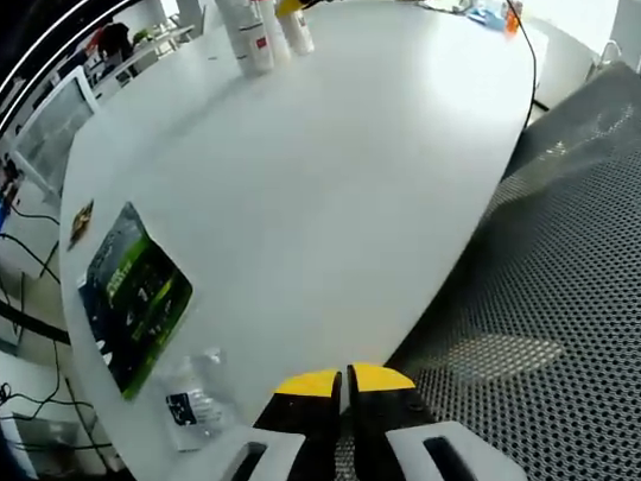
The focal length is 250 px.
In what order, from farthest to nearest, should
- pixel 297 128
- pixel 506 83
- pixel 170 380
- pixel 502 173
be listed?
pixel 506 83
pixel 297 128
pixel 502 173
pixel 170 380

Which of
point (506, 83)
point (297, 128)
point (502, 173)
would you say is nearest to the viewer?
point (502, 173)

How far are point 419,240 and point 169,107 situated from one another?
1.375 ft

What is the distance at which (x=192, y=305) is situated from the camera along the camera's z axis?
0.498 feet

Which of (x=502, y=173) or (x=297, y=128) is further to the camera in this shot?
(x=297, y=128)

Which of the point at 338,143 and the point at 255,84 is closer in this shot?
the point at 338,143

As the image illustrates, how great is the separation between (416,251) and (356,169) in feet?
0.26

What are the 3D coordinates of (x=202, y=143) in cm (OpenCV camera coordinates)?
(-12.9, -10.5, 23.6)

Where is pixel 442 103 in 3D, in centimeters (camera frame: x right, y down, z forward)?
(12.6, -14.9, 21.8)

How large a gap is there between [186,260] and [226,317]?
57 mm

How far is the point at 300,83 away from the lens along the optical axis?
0.873 feet

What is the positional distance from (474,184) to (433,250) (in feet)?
0.23

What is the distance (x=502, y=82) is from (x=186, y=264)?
45.1 centimetres

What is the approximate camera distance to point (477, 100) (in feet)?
0.72

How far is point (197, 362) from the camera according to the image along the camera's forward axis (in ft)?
0.44

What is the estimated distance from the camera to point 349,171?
18.4 cm

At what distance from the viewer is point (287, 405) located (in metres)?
0.07

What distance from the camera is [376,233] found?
156mm

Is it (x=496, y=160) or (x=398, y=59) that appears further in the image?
(x=398, y=59)

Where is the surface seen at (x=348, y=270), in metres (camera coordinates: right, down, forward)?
(0.016, 0.018, 0.148)

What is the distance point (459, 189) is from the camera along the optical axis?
0.536 ft

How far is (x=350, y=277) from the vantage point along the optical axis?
0.478 feet
